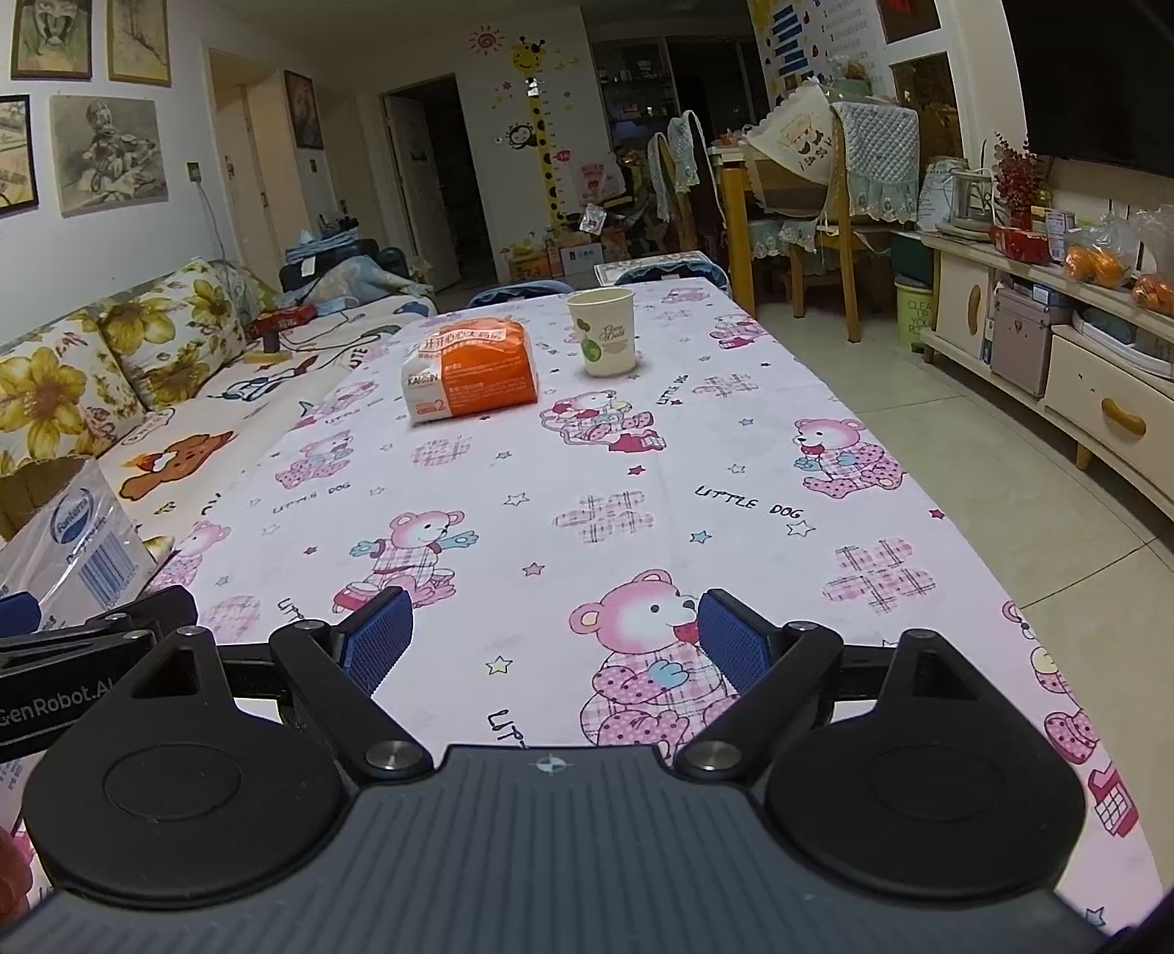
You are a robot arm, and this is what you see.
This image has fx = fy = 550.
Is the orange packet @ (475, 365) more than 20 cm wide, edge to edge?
no
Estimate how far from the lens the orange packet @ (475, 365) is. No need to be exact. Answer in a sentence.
In this image, the depth of the orange packet @ (475, 365) is roughly 38 cm.
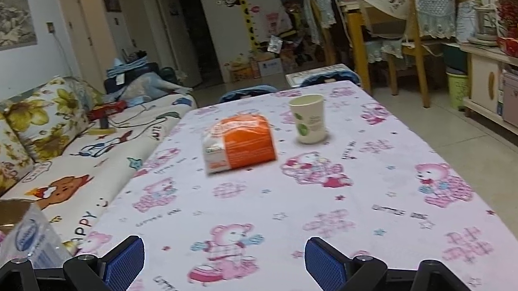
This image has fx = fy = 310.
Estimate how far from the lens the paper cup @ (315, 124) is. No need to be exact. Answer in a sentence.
In this image, the depth of the paper cup @ (315, 124) is roughly 42 cm.
